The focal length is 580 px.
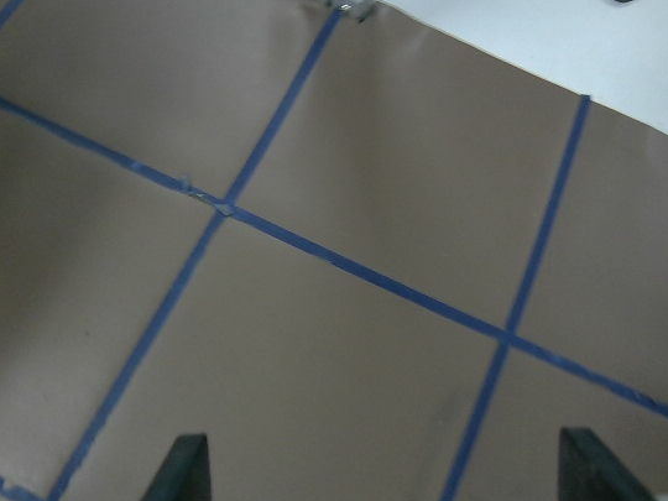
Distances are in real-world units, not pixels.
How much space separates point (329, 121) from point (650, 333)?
31.1 centimetres

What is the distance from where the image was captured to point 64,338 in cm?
41.2

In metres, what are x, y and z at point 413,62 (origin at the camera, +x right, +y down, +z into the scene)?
(0.071, -0.167, 0.506)

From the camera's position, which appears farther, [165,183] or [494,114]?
[494,114]

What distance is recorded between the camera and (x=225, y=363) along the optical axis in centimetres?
41.9

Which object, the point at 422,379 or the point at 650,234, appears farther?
the point at 650,234

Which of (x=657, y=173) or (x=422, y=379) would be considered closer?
(x=422, y=379)

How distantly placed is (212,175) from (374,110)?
14.7cm

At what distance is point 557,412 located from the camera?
17.07 inches

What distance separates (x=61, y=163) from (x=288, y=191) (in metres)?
0.18

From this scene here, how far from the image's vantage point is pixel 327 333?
432 millimetres

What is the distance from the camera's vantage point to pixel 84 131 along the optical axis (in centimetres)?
45.7

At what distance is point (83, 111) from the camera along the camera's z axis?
0.46 metres

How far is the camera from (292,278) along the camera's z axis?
441 mm

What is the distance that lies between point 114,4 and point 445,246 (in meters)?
0.35

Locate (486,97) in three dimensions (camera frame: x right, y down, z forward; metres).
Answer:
(0.135, -0.136, 0.505)

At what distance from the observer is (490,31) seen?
541mm

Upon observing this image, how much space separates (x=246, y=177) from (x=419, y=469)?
0.838ft

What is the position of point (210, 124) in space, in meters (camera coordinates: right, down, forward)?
(-0.101, -0.103, 0.470)

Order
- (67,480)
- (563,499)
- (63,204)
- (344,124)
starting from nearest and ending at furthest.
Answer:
(563,499)
(67,480)
(63,204)
(344,124)

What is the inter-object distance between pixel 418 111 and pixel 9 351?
36.6 cm

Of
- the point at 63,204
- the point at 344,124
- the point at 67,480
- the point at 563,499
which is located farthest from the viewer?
the point at 344,124

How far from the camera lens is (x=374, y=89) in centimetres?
49.4
